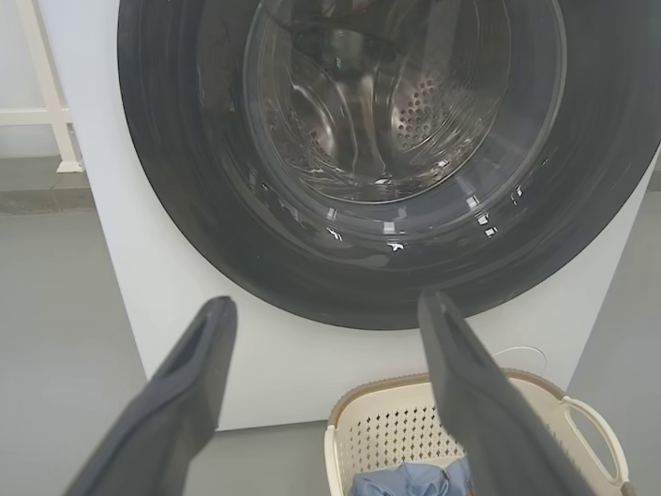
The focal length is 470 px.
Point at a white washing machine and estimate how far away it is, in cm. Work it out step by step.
Pixel: (372, 72)
Edge pixels: (85, 163), (652, 163)
Apparent size = 652 - 85 = 567 px
Real size ≈ 51.7 cm
Depth = focal length × real size / apparent size = 470 × 51.7 / 567 = 42.9 cm
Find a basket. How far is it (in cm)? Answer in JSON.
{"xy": [384, 433], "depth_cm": 56.6}
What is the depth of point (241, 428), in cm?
60.6
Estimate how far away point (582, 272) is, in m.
0.562
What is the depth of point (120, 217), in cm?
43.8
